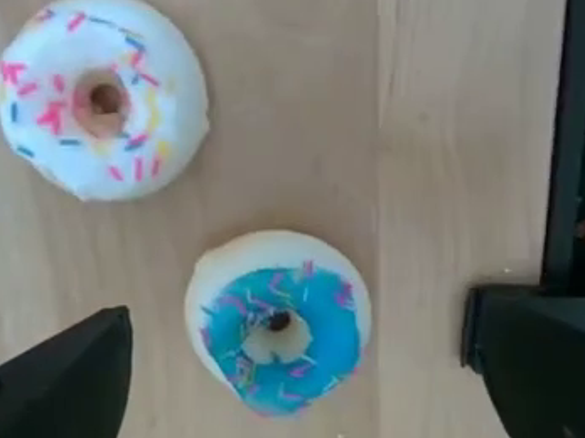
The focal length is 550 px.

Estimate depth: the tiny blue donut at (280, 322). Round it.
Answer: 15 centimeters
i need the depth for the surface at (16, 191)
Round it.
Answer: 14 centimeters
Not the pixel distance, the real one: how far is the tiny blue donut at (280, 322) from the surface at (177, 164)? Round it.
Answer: 5 centimeters
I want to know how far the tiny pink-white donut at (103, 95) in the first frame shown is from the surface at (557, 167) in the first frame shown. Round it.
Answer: 12 centimeters
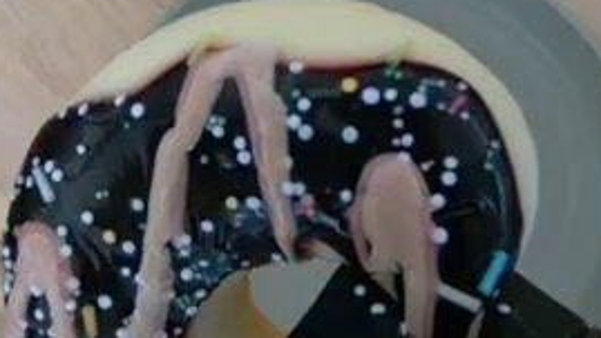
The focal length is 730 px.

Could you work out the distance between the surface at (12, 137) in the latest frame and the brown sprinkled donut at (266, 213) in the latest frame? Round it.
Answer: 24 centimeters
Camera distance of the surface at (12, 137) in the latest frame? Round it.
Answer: 31 centimeters
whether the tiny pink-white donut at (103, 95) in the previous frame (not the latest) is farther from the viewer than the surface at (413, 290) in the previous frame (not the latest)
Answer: No
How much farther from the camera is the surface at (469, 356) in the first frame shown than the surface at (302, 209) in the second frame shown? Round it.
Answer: 6 centimeters
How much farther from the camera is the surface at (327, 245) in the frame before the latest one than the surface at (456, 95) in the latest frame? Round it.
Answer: 5 centimeters
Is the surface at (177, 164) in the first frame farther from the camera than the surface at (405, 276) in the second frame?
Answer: Yes
